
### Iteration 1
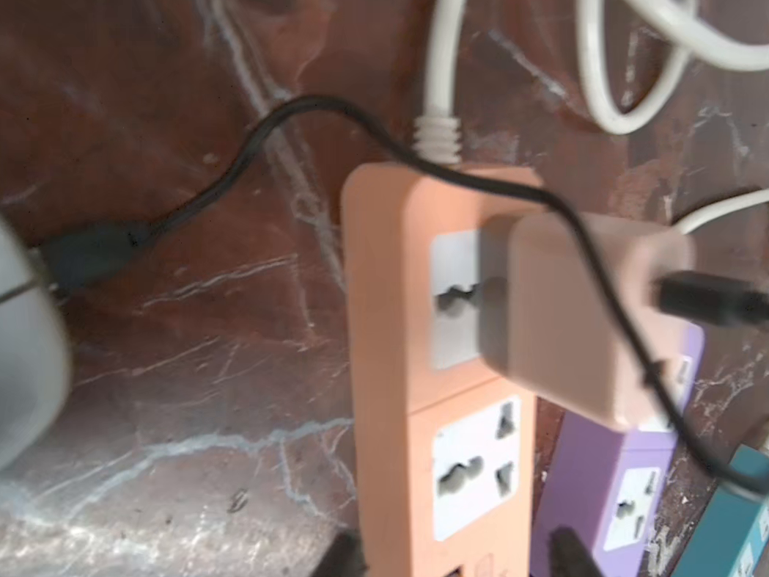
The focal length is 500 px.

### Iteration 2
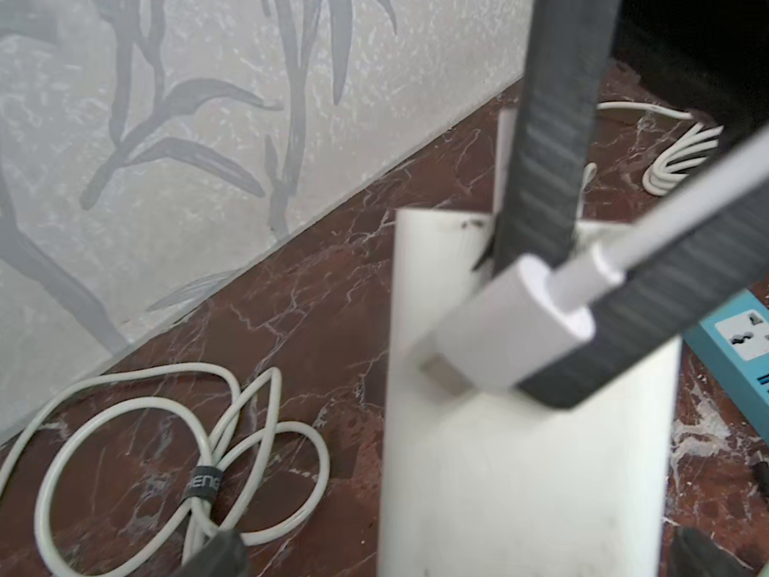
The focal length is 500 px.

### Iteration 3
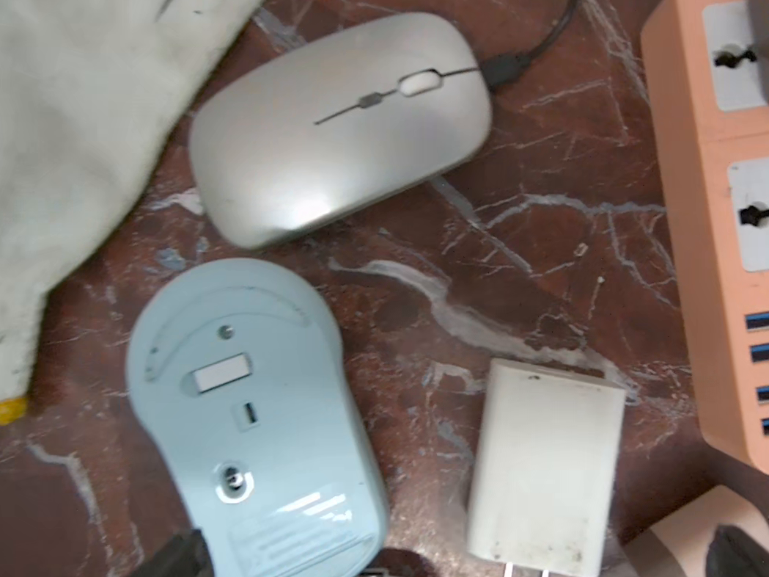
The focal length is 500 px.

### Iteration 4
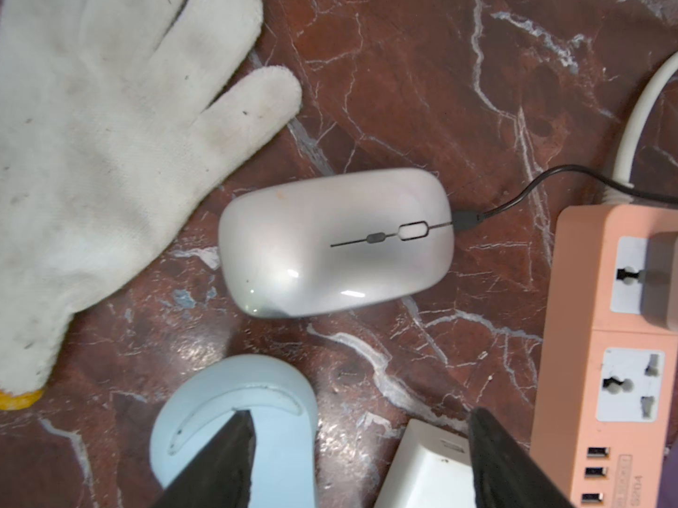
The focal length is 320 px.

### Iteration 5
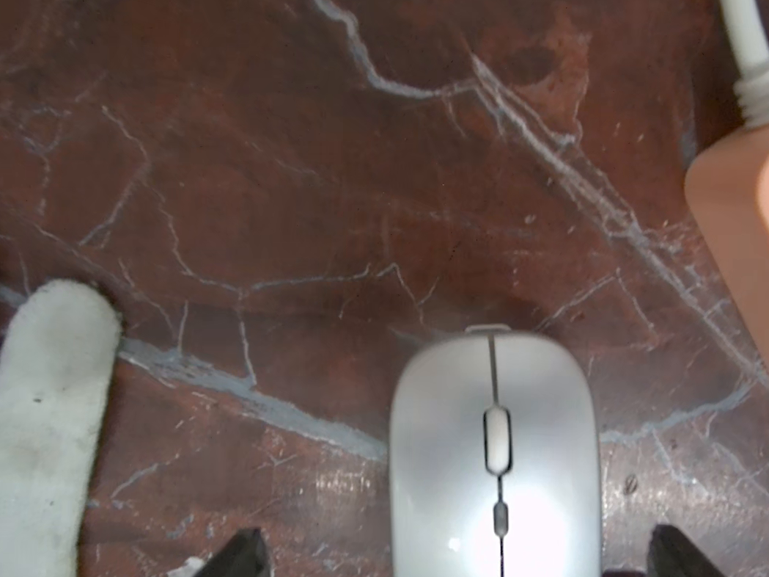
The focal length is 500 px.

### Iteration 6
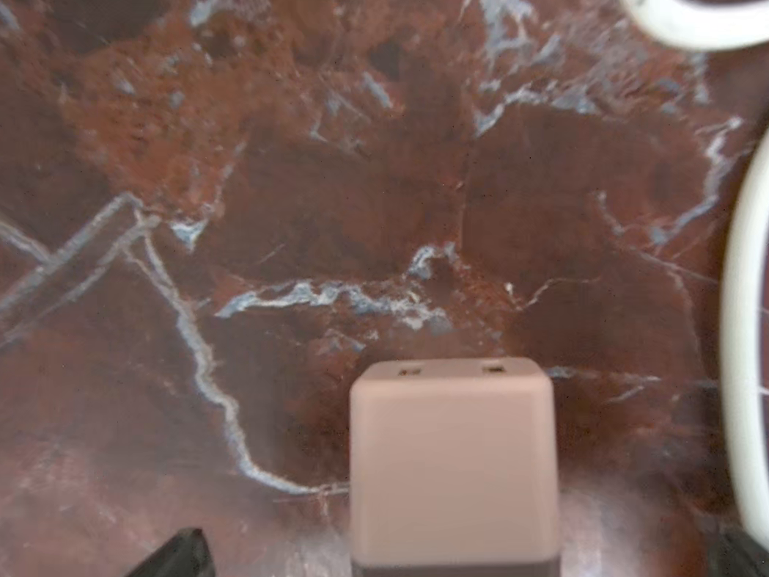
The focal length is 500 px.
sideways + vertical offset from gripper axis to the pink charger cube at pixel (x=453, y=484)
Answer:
0.1 centimetres to the left, 1.2 centimetres up.
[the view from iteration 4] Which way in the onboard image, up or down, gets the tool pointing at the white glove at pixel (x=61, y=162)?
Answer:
Up.
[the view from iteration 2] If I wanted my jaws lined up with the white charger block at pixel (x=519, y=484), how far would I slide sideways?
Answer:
0.9 centimetres to the right.
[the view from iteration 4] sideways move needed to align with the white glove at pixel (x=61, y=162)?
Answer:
12.8 centimetres to the left.
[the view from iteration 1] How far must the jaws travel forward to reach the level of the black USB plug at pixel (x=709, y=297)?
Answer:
Approx. 1.9 centimetres.
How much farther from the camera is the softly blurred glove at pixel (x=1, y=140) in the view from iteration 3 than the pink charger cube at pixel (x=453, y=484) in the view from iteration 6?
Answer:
8.6 centimetres.
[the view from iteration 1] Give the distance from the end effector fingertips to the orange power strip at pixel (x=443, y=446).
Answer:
Approx. 4.1 centimetres.
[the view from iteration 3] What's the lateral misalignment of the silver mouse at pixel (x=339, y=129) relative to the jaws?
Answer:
4.0 centimetres to the left.
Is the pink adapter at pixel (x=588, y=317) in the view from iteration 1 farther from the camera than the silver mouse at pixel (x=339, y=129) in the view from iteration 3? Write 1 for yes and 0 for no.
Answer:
0
